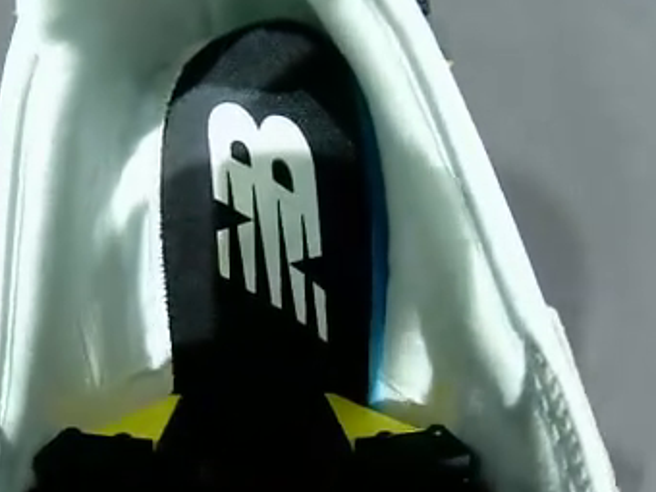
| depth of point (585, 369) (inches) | 6.0 |
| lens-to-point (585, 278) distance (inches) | 6.0 |
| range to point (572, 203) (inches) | 6.1 |
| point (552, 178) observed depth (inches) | 6.1 |
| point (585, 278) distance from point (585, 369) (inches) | 1.6 |
